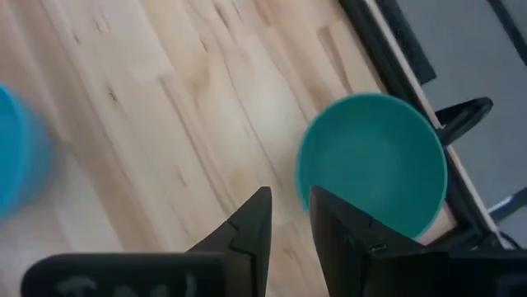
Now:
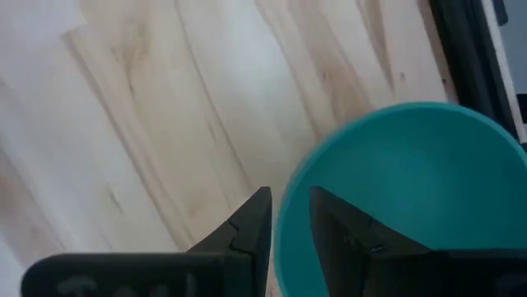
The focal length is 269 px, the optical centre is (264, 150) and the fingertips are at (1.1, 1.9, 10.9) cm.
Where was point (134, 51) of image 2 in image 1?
[199, 86]
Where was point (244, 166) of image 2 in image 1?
[267, 152]
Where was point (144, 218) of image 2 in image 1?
[200, 188]
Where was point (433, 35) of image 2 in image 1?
[369, 64]
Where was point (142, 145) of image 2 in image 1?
[201, 140]
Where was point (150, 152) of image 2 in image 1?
[206, 144]
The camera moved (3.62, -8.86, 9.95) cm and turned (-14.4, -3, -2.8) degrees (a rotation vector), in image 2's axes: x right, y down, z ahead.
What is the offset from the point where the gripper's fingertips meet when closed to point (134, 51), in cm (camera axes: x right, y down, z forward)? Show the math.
In image 1: (199, 86)
Lens distortion: small
With the camera's turn undone = (199, 86) rotated by (14.4, 3, 2.8) degrees = (213, 6)
Parallax in x = 213 - 134 = 79 px
Pixels from centre = 213 - 264 = -51 px
Depth = (focal length × move right - pixels from centre × move ahead) / parallax = (269 × 3.62 - (-51) × 9.95) / 79 = (973.78 - (-507.45)) / 79 = 1481.23 / 79 = 18.7 cm
Right of the camera = (x - centre x) × depth / focal length = (134 - 264) × 18.7 / 269 = -9.0 cm
Down from the camera = (y - centre y) × depth / focal length = (51 - 150) × 18.7 / 269 = -6.9 cm
Offset = (right, down, depth) - fingertips = (-9.0, -6.9, 18.7) - (1.1, 1.9, 10.9) = (-10.1, -8.8, 7.8) cm
Between the fingers? no
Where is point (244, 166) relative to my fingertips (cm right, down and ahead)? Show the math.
In image 1: (267, 152)
Lens distortion: small
With the camera's turn undone = (267, 152) rotated by (14.4, 3, 2.8) degrees = (283, 84)
Parallax in y = 84 - 166 = -82 px
Pixels from centre = 84 - 150 = -66 px
Depth = (focal length × move down - pixels from centre × move ahead) / parallax = (269 × (-8.86) - (-66) × 9.95) / (-82) = (-2383.34 - (-656.7)) / (-82) = -1726.64 / (-82) = 21.1 cm
Right of the camera = (x - centre x) × depth / focal length = (244 - 264) × 21.1 / 269 = -1.6 cm
Down from the camera = (y - centre y) × depth / focal length = (166 - 150) × 21.1 / 269 = 1.3 cm
Offset = (right, down, depth) - fingertips = (-1.6, 1.3, 21.1) - (1.1, 1.9, 10.9) = (-2.7, -0.6, 10.2) cm
Between the fingers? no
